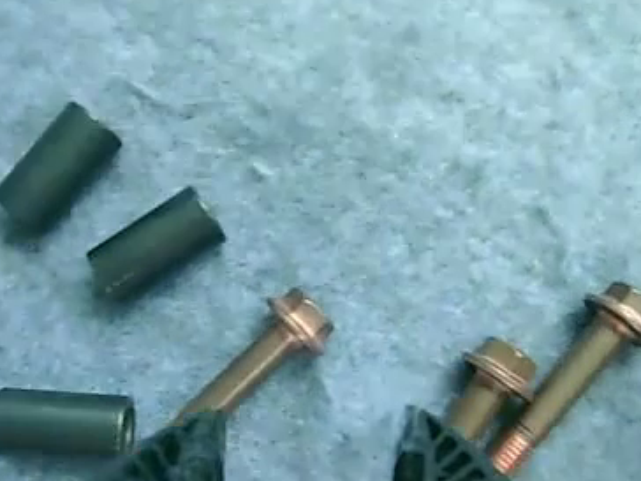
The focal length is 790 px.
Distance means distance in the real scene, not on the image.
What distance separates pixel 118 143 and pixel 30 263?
4.2 cm

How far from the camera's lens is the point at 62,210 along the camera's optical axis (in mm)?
222

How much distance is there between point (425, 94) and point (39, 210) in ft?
0.364

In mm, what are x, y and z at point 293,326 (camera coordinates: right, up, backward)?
(-7, -22, -202)

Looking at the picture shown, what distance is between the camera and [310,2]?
234mm

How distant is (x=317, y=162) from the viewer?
0.739ft

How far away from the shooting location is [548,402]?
0.677 ft

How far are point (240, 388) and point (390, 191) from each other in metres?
0.069

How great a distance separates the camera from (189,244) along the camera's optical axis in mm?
207

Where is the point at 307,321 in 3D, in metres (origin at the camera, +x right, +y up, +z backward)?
(-0.003, -0.021, -0.202)

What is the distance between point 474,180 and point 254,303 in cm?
7.0

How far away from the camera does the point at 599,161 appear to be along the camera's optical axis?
22.6 cm

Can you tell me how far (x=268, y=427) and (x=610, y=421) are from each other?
0.092 meters

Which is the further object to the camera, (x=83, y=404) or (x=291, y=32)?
(x=291, y=32)

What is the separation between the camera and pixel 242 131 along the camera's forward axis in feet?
0.743

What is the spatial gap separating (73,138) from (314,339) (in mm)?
83

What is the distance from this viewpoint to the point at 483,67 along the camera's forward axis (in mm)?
231

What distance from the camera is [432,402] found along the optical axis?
0.704 ft

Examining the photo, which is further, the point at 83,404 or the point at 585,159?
the point at 585,159

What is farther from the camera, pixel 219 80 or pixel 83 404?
pixel 219 80

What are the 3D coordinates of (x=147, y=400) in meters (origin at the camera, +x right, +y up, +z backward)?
(-0.047, -0.044, -0.213)
